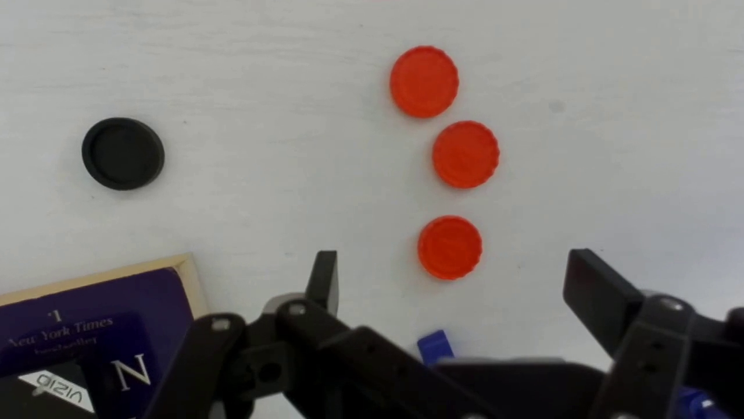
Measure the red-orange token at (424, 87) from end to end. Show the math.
Actual span ≈ 3.2 cm
Edges: (424, 46), (424, 117)
Apparent span = 117 − 46 = 71 px
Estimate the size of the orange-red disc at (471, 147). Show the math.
Actual span ≈ 3.2 cm
Edges: (441, 178), (489, 130)
Apparent span = √((489 − 441)² + (178 − 130)²) = 68 px
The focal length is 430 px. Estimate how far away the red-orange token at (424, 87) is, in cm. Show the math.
Distance from the camera = focal length × actual span ÷ apparent span = 430 × 3.2 ÷ 71 = 19.4 cm
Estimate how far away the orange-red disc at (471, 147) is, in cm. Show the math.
Distance from the camera = focal length × actual span ÷ apparent span = 430 × 3.2 ÷ 68 = 20.2 cm
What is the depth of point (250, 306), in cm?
20.8
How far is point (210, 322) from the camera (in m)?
0.106
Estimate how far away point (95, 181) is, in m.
0.192
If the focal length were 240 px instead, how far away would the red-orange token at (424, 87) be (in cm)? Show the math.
Distance from the camera = focal length × actual span ÷ apparent span = 240 × 3.2 ÷ 71 = 10.8 cm
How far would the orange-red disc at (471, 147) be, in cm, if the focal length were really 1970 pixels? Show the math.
Distance from the camera = focal length × actual span ÷ apparent span = 1970 × 3.2 ÷ 68 = 92.7 cm
